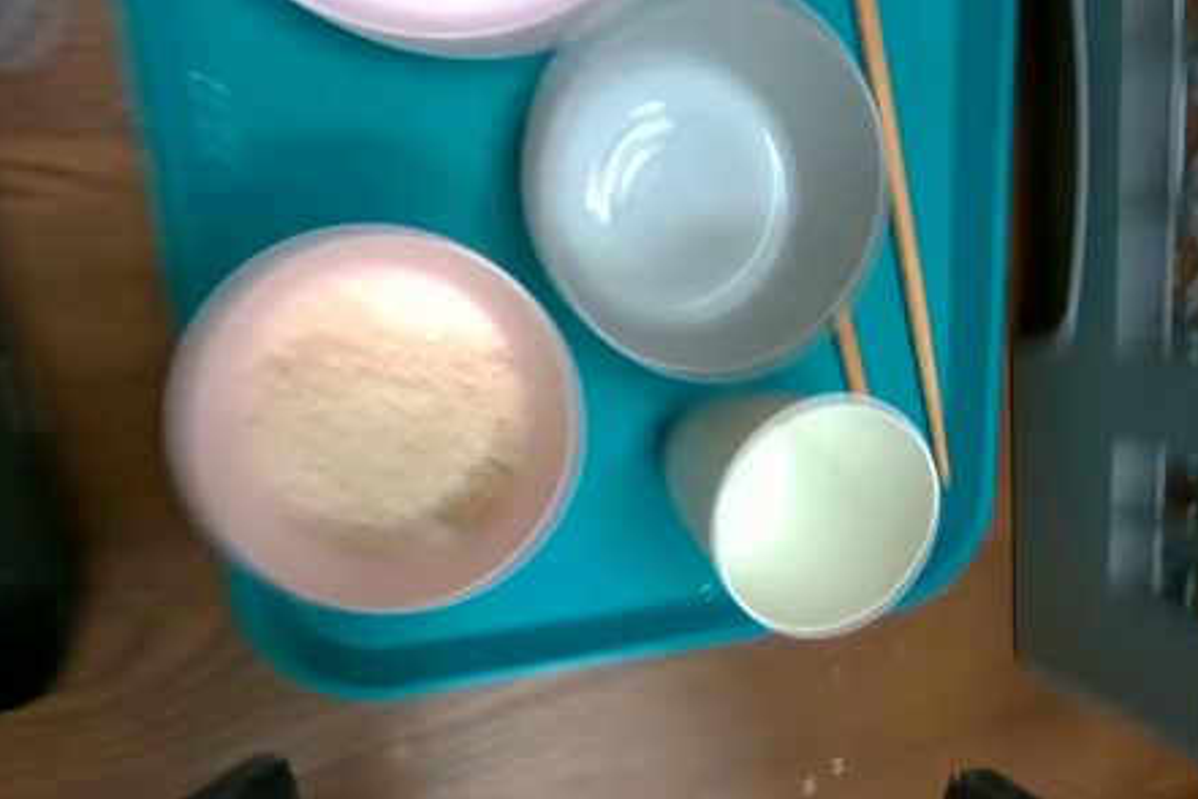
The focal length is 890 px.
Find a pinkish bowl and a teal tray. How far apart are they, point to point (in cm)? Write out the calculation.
Pinkish bowl: pixel (340, 577), depth ≈ 29.1 cm
Teal tray: pixel (311, 131), depth ≈ 28.8 cm
Difference across the image ≈ 14.7 cm
Depth difference = 29.1 − 28.8 = 0.3 cm
Total distance = √(difference across the image² + depth difference²) = √(14.7² + 0.3²) = 14.7 cm
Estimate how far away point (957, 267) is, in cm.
35.8
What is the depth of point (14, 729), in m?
0.31
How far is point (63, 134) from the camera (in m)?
0.27
